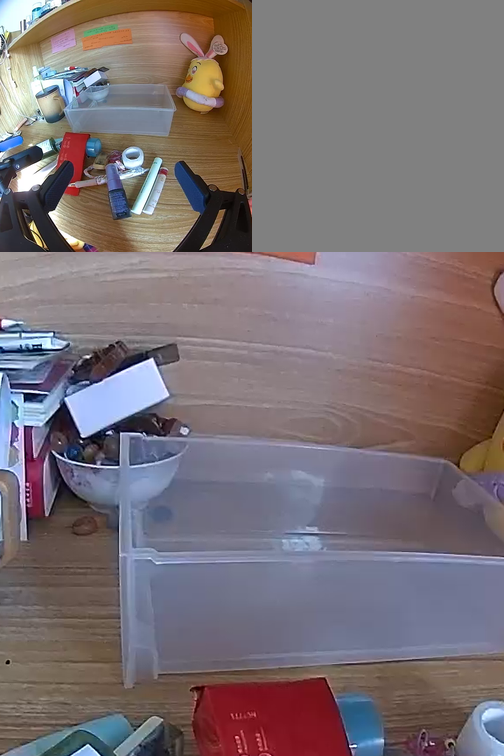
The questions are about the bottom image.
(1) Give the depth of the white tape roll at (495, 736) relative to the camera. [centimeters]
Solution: The white tape roll at (495, 736) lies at roughly 21.0 cm from the camera.
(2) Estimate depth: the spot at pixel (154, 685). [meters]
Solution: Along the camera's viewing axis, the spot at pixel (154, 685) is 0.260 m out.
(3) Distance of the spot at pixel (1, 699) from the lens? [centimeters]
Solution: Along the camera's viewing axis, the spot at pixel (1, 699) is 23.6 cm out.
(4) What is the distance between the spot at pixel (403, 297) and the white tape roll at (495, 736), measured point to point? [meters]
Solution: The real-world distance between the spot at pixel (403, 297) and the white tape roll at (495, 736) is approximately 0.393 m.
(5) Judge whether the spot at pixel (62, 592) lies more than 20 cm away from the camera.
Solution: yes
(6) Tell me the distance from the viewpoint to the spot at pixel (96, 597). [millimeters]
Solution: The depth of the spot at pixel (96, 597) is 325 mm.
